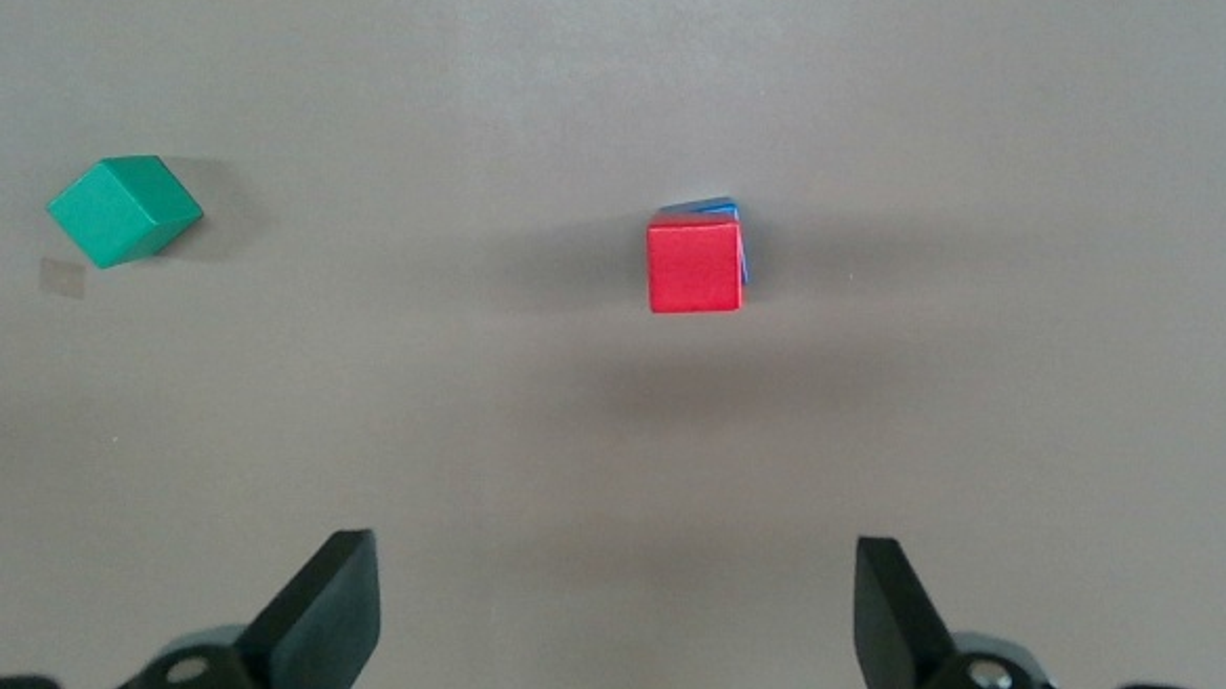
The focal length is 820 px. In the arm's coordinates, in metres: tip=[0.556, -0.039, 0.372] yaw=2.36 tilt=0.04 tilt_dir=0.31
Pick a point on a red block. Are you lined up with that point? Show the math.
Red block: at (693, 265)
Going straight down, the gripper lands at: (660, 293)
Error right in the image ≈ 0.018 m
Error up in the image ≈ 0.015 m
Image right, in the arm's axes = (cos(yaw), sin(yaw)) = (cos(2.36), sin(2.36)) = (-0.710, 0.704)
Image up, in the arm's axes = (-sin(yaw), cos(yaw)) = (-0.704, -0.710)
Move = error right × image right + error up × image up = 0.018 × (-0.710, 0.704) + 0.015 × (-0.704, -0.710) = (-0.023, 0.002) m
Goal = tip + move = (0.556, -0.039) + (-0.023, 0.002) = (0.533, -0.037) m
Length of the move = √((-0.023)² + 0.002²) = 0.023 m
Lined up (within 0.02 m)? 0.023 ≥ 0.02, so no
